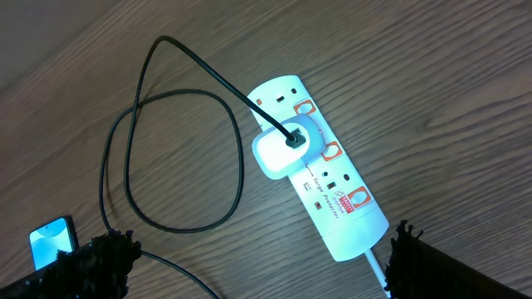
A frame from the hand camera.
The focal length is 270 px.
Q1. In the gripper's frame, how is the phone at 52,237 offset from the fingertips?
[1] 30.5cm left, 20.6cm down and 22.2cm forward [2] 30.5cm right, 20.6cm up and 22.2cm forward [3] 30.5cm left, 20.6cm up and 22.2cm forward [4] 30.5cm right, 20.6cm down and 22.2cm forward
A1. [1]

